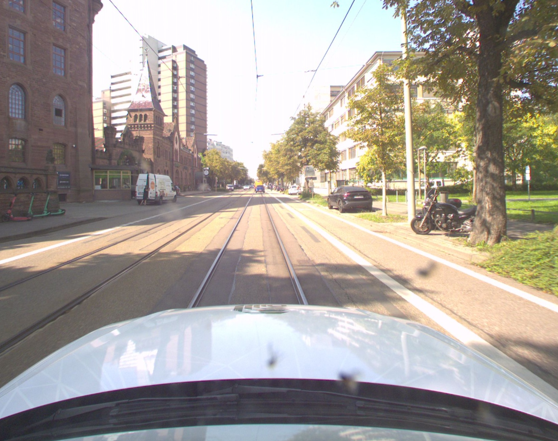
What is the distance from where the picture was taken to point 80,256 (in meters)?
7.09

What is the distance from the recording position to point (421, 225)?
32.8ft

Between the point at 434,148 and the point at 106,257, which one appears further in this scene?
the point at 434,148

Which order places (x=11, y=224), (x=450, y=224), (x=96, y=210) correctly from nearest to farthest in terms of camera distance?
(x=450, y=224) < (x=11, y=224) < (x=96, y=210)

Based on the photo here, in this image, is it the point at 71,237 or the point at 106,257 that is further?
the point at 71,237

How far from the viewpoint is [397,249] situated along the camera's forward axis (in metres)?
8.31

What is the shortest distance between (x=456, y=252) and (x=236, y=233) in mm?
6090

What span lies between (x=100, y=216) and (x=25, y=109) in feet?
38.7

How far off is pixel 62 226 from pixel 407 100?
14.3 metres

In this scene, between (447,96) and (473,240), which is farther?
(447,96)

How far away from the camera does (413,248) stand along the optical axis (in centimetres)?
873

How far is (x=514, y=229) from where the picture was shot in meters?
11.2

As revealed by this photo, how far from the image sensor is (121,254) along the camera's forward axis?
727 centimetres

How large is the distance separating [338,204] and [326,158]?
6.50 metres

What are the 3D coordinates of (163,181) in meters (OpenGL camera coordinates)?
(-10.09, 3.31, -27.22)

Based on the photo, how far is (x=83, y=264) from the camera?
6.36m

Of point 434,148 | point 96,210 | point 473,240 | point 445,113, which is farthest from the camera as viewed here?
point 434,148

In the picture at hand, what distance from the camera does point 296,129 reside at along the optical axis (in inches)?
1378

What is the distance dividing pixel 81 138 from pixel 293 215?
19.7 meters

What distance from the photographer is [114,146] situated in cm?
3345

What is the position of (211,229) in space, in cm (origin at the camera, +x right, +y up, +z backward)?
(-246, -29, -1154)

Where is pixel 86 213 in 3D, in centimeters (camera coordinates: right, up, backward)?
(-1135, 38, -1832)

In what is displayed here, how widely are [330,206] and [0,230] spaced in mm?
16795
